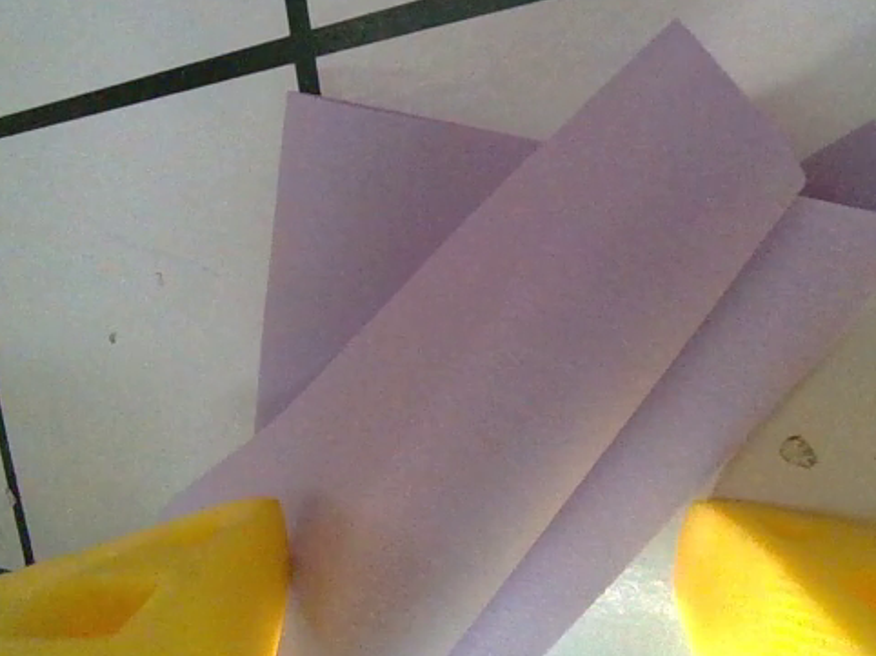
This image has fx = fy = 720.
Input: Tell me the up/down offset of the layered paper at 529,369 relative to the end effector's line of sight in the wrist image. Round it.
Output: up by 3 cm
